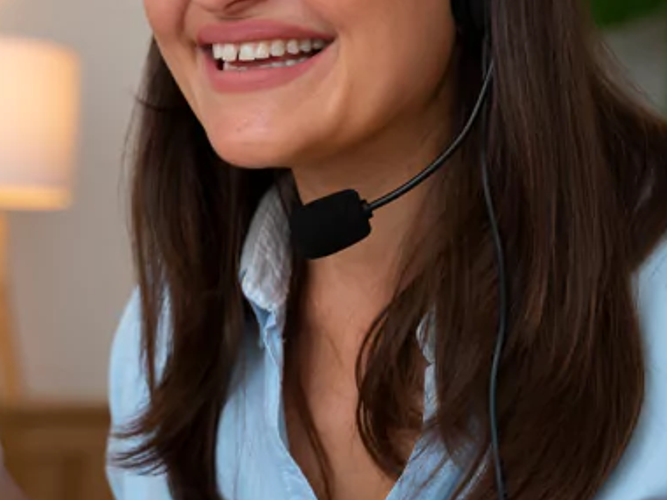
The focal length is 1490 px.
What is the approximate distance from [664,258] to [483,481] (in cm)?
19

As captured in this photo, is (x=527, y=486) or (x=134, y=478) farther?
(x=134, y=478)

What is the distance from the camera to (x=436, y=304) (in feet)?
3.47

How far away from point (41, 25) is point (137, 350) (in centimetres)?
213

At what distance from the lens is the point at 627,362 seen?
98cm

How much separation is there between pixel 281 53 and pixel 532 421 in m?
0.33

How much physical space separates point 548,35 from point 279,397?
1.06ft

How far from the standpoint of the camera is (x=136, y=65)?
3323 mm

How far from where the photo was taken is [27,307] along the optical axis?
10.7 ft

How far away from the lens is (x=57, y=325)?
3301mm

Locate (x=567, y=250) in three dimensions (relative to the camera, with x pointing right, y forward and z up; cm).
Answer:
(16, 101, 0)

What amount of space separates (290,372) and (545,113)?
284 mm

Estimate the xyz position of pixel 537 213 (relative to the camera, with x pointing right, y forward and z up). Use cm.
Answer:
(14, 102, 2)

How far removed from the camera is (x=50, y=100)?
279cm

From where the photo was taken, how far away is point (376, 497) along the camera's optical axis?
3.52 ft

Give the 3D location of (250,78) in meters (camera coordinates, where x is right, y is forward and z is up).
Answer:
(-0.06, 1.09, 0.13)

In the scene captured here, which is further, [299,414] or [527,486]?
[299,414]

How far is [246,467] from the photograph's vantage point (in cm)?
111

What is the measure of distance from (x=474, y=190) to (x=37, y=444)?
1.83 m

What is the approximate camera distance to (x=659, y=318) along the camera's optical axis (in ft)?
3.30
